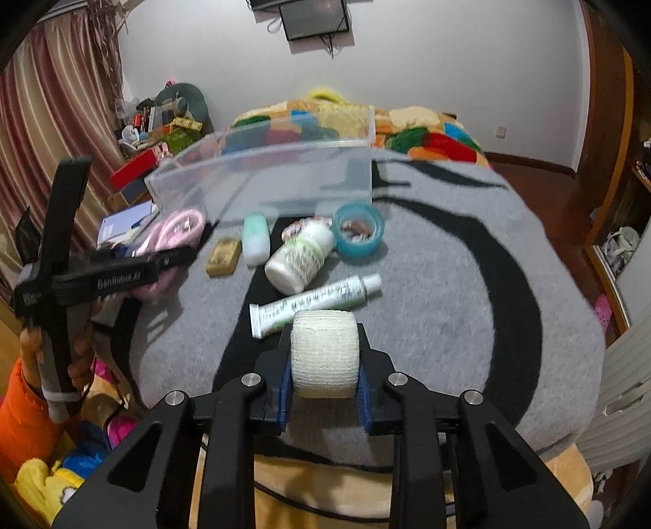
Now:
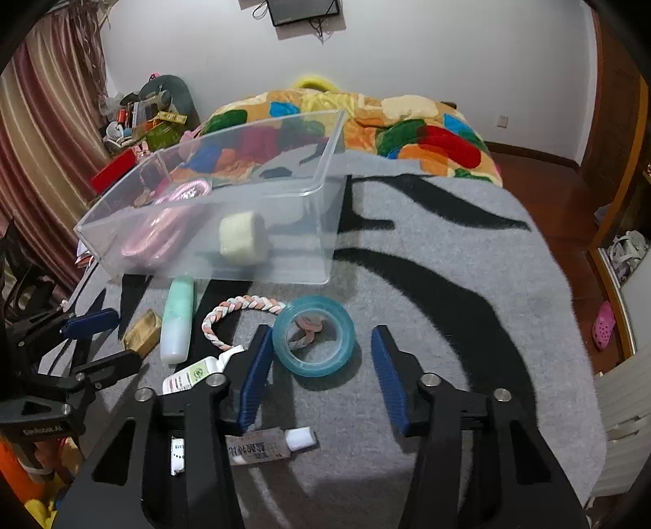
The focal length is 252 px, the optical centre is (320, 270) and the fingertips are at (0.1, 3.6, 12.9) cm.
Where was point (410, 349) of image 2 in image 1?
[431, 243]
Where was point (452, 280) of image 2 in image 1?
[453, 211]
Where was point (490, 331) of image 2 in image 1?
[484, 236]
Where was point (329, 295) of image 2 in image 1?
[371, 207]
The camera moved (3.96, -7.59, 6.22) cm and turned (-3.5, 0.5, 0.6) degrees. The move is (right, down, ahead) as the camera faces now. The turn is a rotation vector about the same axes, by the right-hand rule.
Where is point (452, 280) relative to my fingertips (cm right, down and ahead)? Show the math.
Match in image 1: (453, 211)
Lens distortion: too large to triangulate
Estimated depth ≈ 14.4 cm
Right of the camera ≈ 8.4 cm
Down from the camera ≈ 0.6 cm
Offset = (right, down, depth) − fingertips = (8.4, 0.6, 14.4) − (0.1, 3.6, 12.9) = (8.3, -3.0, 1.5) cm
Between the fingers? no
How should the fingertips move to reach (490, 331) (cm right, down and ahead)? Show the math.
Match in image 1: (484, 236)
Lens distortion: too large to triangulate
Estimated depth ≈ 11.5 cm
Right of the camera ≈ 9.6 cm
Down from the camera ≈ 3.5 cm
Offset = (right, down, depth) − fingertips = (9.6, 3.5, 11.5) − (0.1, 3.6, 12.9) = (9.5, -0.1, -1.4) cm
Between the fingers? no
